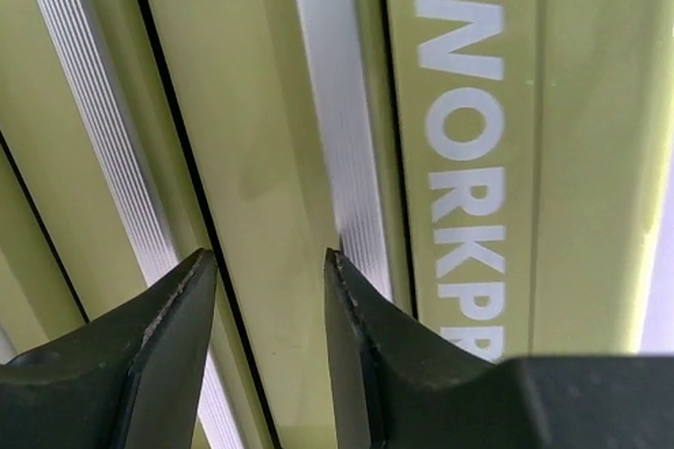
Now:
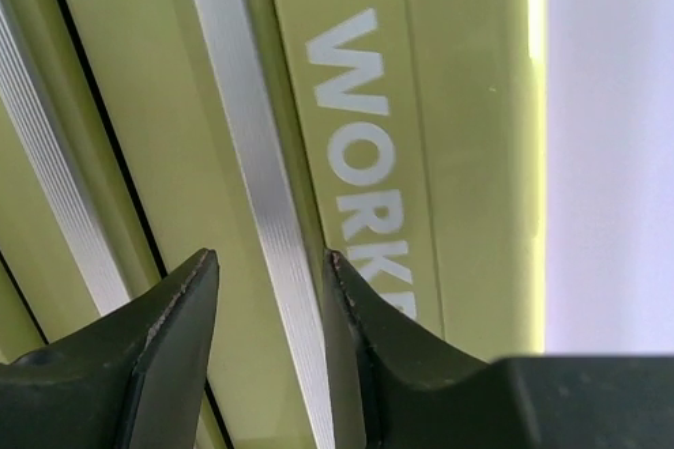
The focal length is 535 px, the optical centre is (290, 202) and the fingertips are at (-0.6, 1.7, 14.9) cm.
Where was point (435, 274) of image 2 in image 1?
[531, 262]
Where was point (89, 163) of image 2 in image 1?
[149, 134]
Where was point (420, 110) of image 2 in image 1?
[540, 75]
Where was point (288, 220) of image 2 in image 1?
[368, 199]
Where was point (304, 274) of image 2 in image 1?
[380, 258]
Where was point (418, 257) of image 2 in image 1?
[515, 243]
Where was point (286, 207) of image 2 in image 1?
[367, 185]
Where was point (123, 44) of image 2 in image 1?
out of view
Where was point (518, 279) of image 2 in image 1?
[624, 271]
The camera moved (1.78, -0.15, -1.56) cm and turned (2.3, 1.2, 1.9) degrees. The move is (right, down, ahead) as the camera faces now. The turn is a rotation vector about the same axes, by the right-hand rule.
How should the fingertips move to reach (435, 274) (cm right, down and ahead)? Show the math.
In image 1: (531, 262)
Lens distortion: small
Without the rotation = (531, 262) rotated by (-2.3, -1.2, -1.9) degrees = (521, 275)
Disparity in x = 521 - 435 = 86 px
Pixels from centre = 521 - 290 = 231 px
Depth = (focal length * move right - pixels from centre * move ahead) / disparity = (535 * 1.78 - 231 * (-1.56)) / 86 = (952.3 - (-360.36)) / 86 = 1312.66 / 86 = 15.3 cm
Right of the camera = (x - centre x) * depth / focal length = (435 - 290) * 15.3 / 535 = 4.1 cm
Down from the camera = (y - centre y) * depth / focal length = (274 - 202) * 15.3 / 535 = 2.1 cm
From the fingertips = (right, down, depth) - fingertips = (4.1, 2.1, 15.3) - (-0.6, 1.7, 14.9) = (4.7, 0.4, 0.4) cm
Is that point where the fingertips would close? maybe
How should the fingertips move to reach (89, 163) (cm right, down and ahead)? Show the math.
In image 1: (149, 134)
Lens distortion: small
Without the rotation = (149, 134) rotated by (-2.3, -1.2, -1.9) degrees = (136, 160)
Disparity in x = 136 - 89 = 47 px
Pixels from centre = 136 - 290 = -154 px
Depth = (focal length * move right - pixels from centre * move ahead) / disparity = (535 * 1.78 - (-154) * (-1.56)) / 47 = (952.3 - 240.24) / 47 = 712.06 / 47 = 15.2 cm
Right of the camera = (x - centre x) * depth / focal length = (89 - 290) * 15.2 / 535 = -5.7 cm
Down from the camera = (y - centre y) * depth / focal length = (163 - 202) * 15.2 / 535 = -1.1 cm
From the fingertips = (right, down, depth) - fingertips = (-5.7, -1.1, 15.2) - (-0.6, 1.7, 14.9) = (-5.1, -2.8, 0.3) cm
Is that point where the fingertips would close? no
